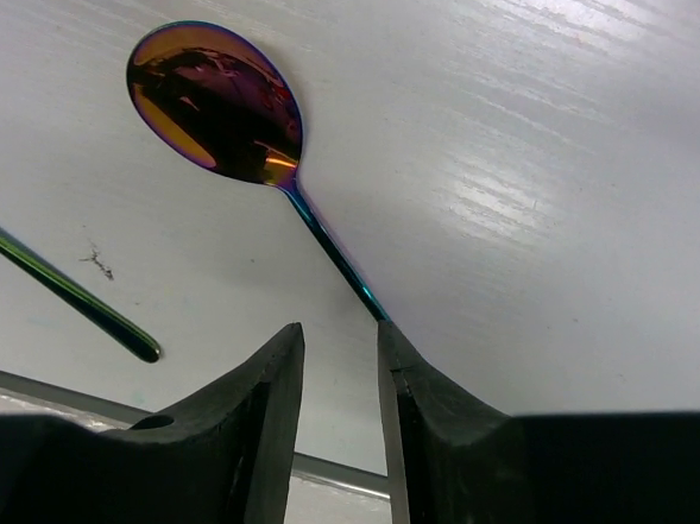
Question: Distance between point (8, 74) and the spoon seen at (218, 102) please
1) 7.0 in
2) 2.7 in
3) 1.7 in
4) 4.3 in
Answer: 2) 2.7 in

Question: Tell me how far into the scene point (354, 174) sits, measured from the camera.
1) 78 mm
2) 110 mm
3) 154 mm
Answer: 3) 154 mm

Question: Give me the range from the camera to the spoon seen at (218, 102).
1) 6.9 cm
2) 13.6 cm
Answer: 2) 13.6 cm

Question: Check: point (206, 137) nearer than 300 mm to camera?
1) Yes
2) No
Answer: 1) Yes

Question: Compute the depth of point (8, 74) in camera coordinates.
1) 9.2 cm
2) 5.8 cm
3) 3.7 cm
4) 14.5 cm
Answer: 4) 14.5 cm

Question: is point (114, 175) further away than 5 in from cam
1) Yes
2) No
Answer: 1) Yes

